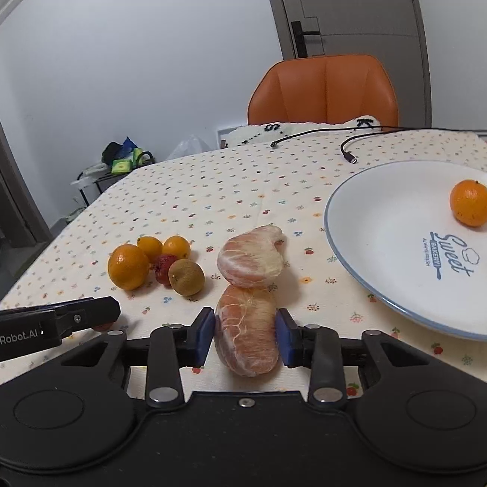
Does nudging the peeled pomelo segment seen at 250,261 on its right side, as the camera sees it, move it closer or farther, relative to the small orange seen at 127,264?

closer

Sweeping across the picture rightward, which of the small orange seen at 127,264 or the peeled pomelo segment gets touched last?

the peeled pomelo segment

